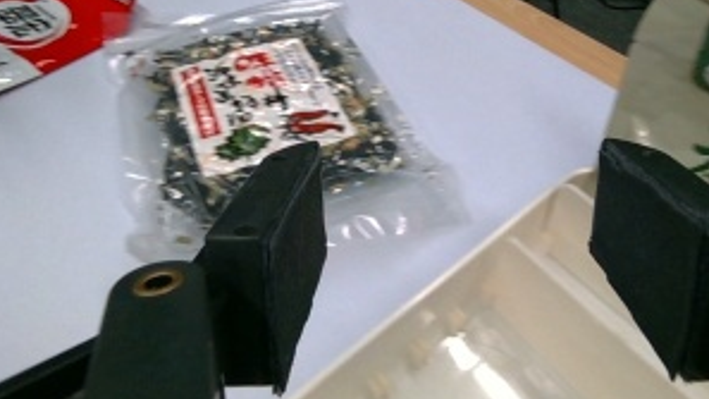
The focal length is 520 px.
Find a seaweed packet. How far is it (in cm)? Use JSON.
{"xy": [249, 82], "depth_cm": 37.1}
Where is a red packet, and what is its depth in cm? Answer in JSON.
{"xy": [5, 27], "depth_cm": 42.2}
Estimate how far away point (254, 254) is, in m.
0.067
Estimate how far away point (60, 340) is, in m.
0.257
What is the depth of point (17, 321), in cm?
26.3
